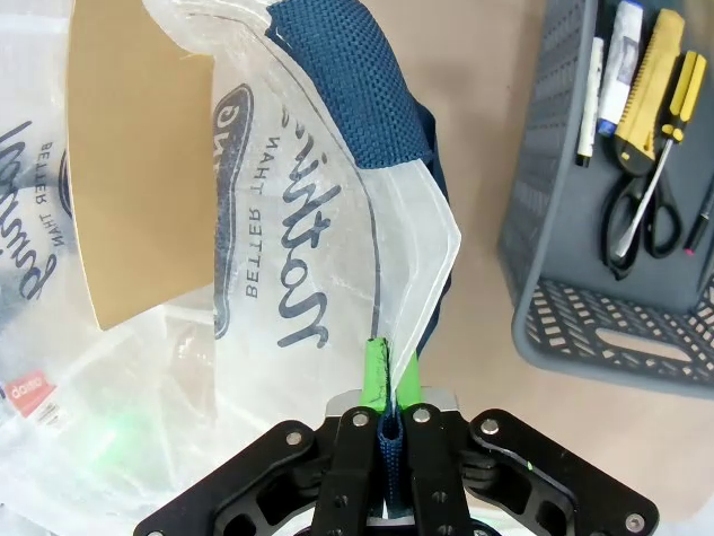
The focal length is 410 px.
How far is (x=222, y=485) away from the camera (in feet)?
0.263

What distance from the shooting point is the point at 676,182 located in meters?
0.256

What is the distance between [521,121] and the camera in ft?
0.902

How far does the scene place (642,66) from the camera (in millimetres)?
227

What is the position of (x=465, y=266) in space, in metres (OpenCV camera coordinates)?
(0.085, -0.001, 0.315)

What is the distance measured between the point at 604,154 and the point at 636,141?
0.102 feet

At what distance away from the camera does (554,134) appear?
188 millimetres

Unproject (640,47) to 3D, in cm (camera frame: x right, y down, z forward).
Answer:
(21.9, -17.2, 23.0)

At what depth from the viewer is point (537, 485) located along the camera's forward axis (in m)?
0.078

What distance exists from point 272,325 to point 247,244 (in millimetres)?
32

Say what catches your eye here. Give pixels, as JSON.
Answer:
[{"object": "flat brown box", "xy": [138, 168]}]

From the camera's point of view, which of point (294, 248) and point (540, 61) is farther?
point (540, 61)

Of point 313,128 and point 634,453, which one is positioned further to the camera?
point 634,453

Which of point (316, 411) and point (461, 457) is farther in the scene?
point (316, 411)

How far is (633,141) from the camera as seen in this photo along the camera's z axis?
0.238m

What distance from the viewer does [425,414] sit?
10.4 cm

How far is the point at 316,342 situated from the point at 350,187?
5.5 cm

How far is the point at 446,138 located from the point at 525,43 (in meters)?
0.098
